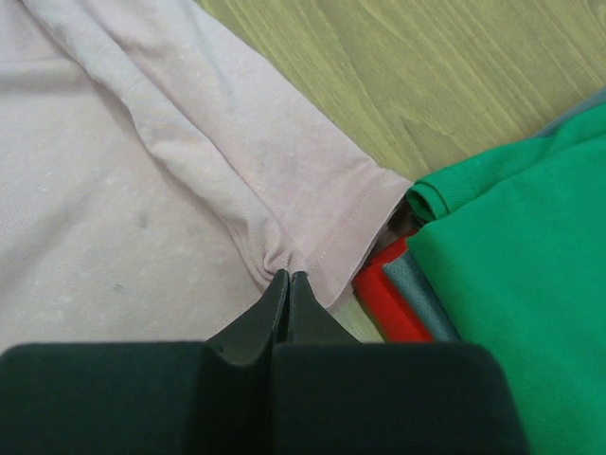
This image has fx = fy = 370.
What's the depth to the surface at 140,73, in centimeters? 18.2 cm.
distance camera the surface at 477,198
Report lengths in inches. The camera is 5.8 in from the surface at 477,198.
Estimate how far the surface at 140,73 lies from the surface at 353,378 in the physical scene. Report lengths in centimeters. Just about 19.5 cm.
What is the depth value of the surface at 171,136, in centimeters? The surface at 171,136 sits about 17.6 cm away.
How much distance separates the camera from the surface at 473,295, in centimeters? 13.2 cm from the camera.
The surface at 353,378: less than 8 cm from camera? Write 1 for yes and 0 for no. 1
